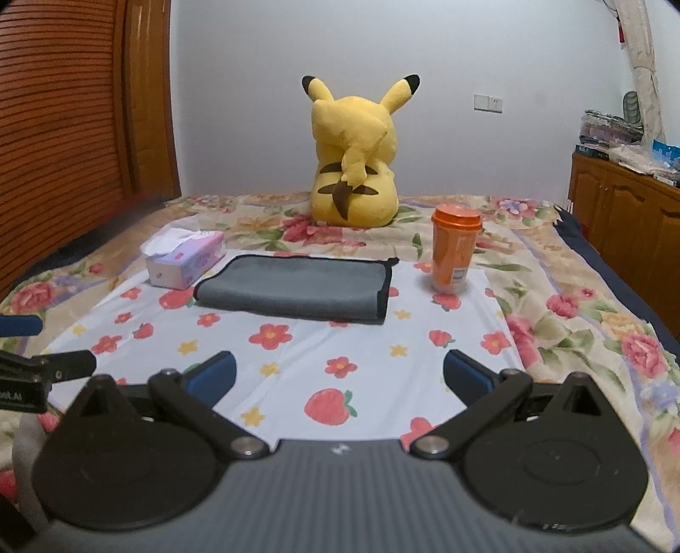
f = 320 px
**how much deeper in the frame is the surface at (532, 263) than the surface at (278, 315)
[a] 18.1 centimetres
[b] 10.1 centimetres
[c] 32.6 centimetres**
a

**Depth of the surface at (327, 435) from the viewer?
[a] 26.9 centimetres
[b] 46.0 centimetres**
a

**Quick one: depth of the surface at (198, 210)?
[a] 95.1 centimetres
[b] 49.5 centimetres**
a

